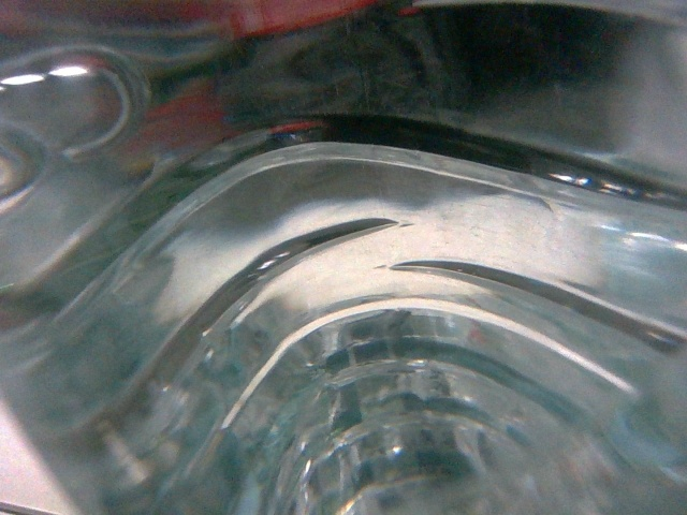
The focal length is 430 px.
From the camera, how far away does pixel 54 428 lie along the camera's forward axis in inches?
7.37

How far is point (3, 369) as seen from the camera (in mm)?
174
